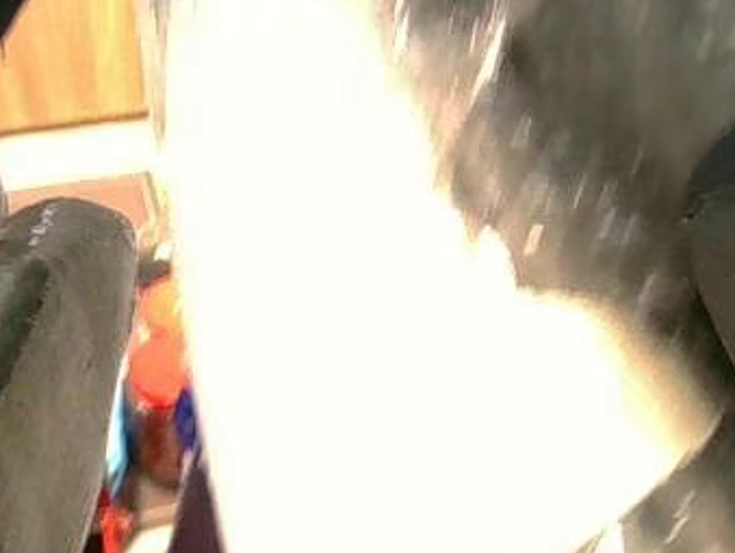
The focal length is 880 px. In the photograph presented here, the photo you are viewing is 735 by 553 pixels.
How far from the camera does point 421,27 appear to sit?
149 millimetres

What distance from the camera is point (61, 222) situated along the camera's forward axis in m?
0.083

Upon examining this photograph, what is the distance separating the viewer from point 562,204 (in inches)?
5.08

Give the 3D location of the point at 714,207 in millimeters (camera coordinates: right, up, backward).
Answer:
(37, 7, -95)

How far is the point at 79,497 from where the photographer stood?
7.8 centimetres

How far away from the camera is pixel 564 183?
0.434 feet

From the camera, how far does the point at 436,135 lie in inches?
5.42

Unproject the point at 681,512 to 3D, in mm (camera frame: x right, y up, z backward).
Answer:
(36, -27, -102)

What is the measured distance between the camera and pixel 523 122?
0.140 metres

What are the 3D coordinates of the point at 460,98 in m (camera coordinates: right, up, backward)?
(0.015, 0.029, -0.142)

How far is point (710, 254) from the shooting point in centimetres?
9.7

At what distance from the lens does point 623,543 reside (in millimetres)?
101
